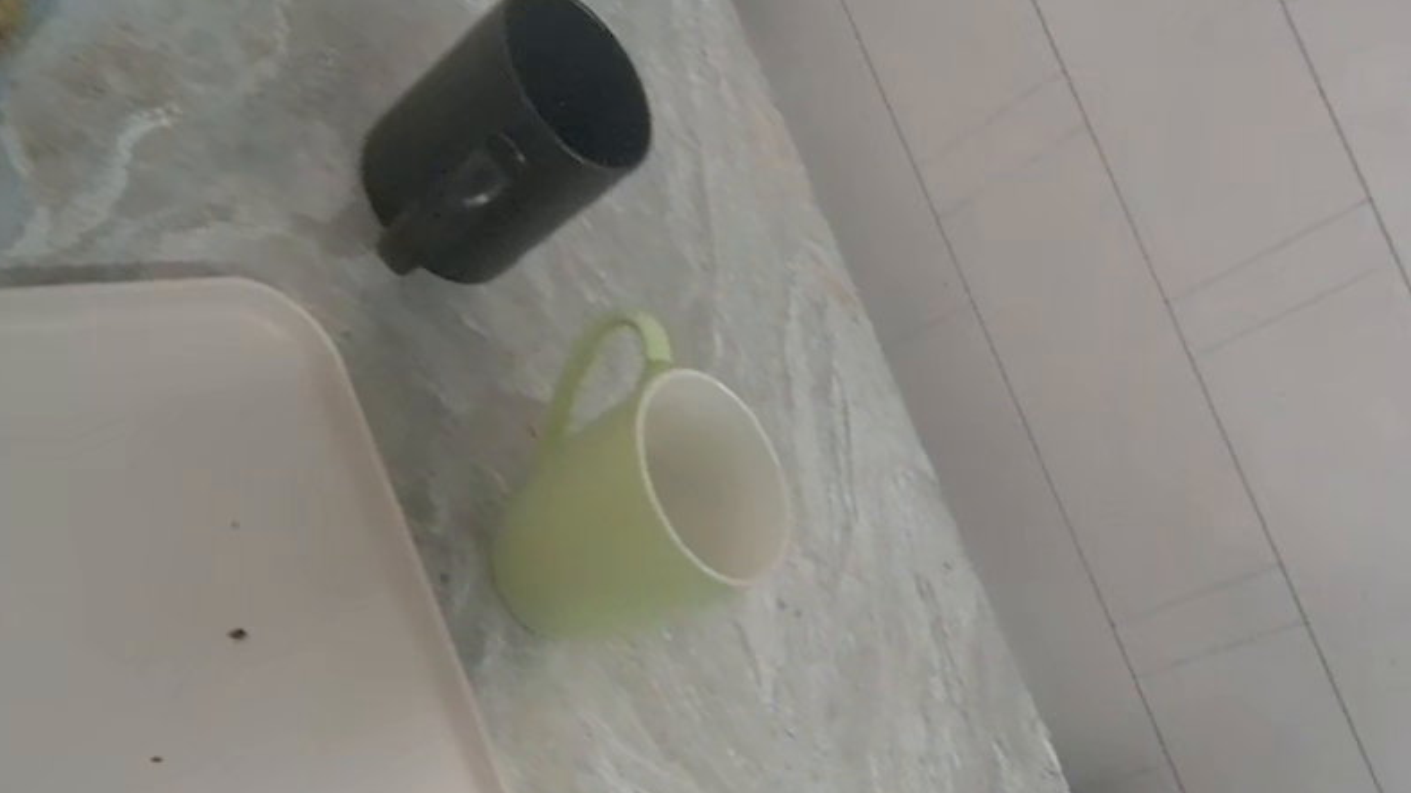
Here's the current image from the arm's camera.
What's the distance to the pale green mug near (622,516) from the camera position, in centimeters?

about 43.2 cm

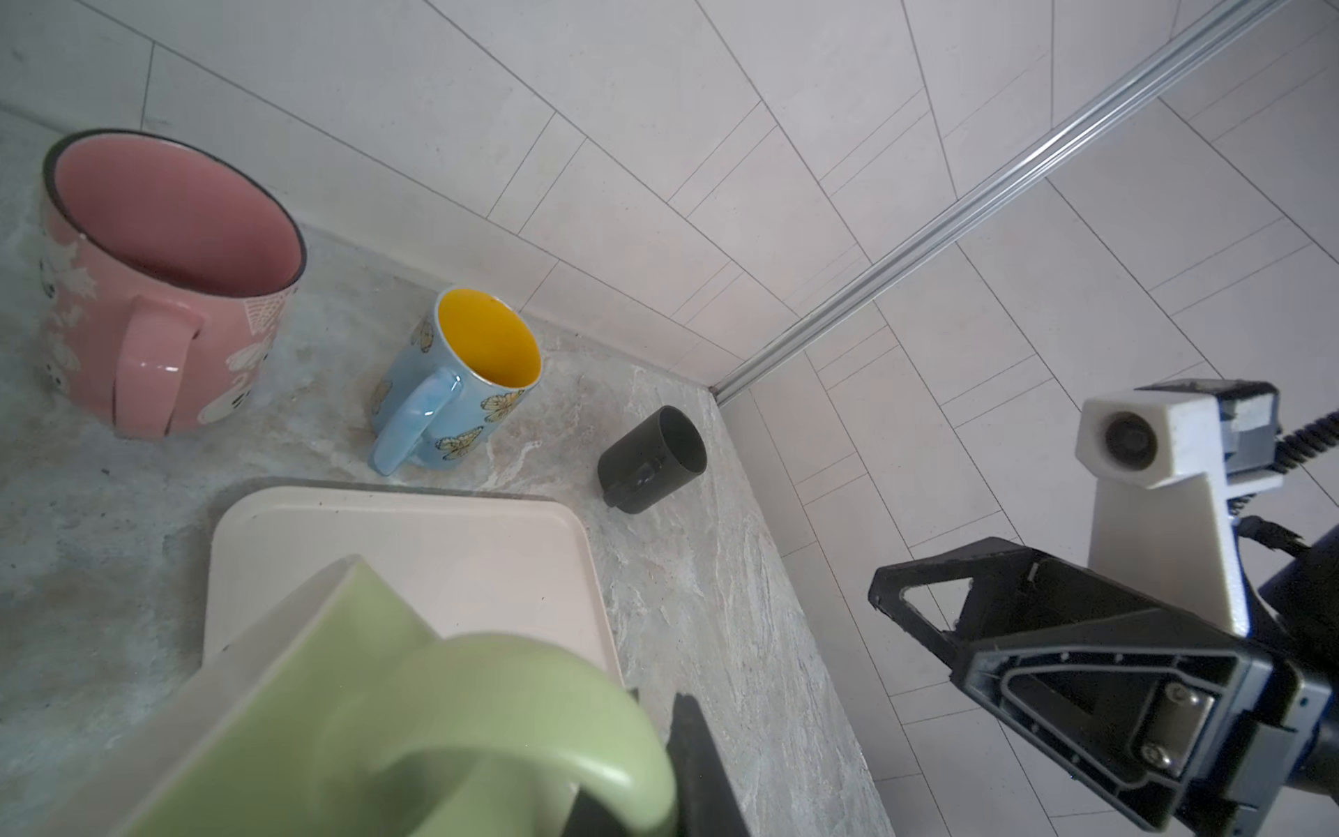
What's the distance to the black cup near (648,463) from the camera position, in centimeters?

about 47.4 cm

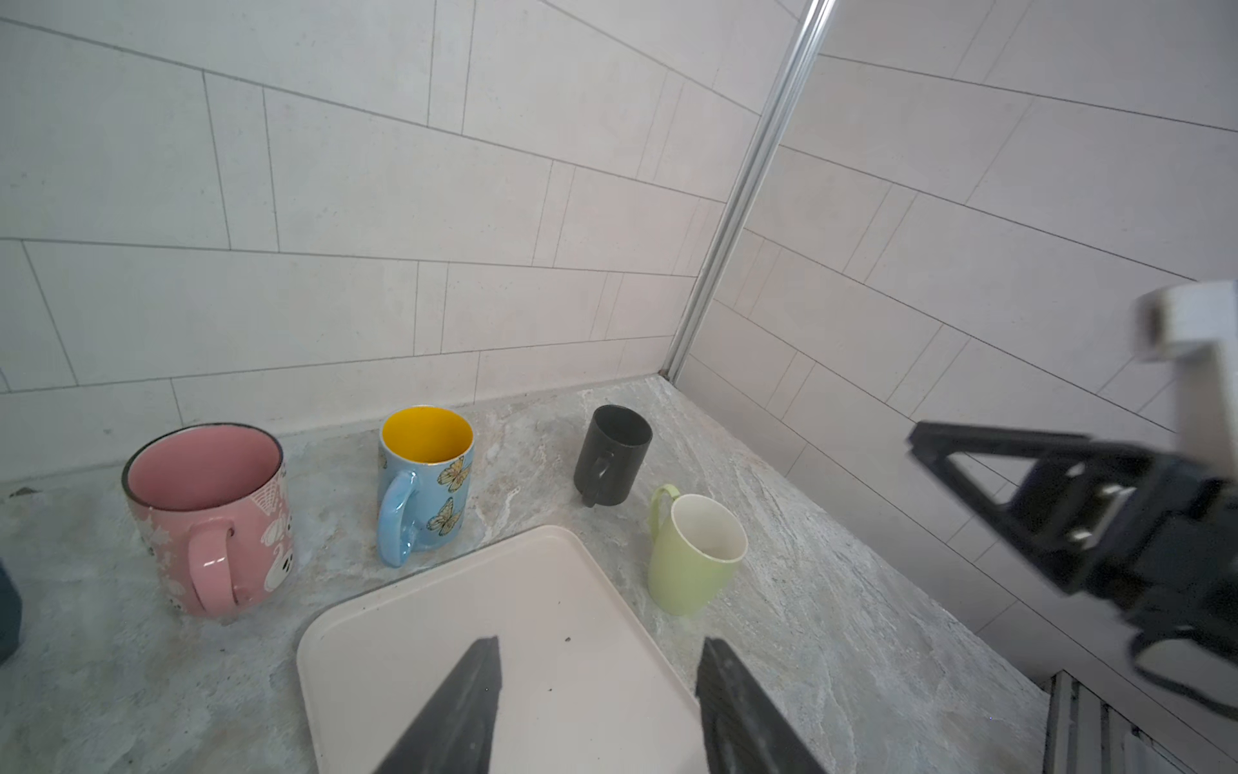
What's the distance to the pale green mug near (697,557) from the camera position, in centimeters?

about 40.6 cm

